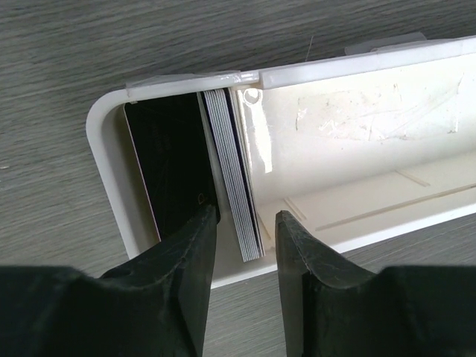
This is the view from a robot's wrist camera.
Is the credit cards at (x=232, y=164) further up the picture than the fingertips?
Yes.
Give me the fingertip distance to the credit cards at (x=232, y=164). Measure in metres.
0.025 m.
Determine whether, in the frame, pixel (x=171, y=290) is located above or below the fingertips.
Below.
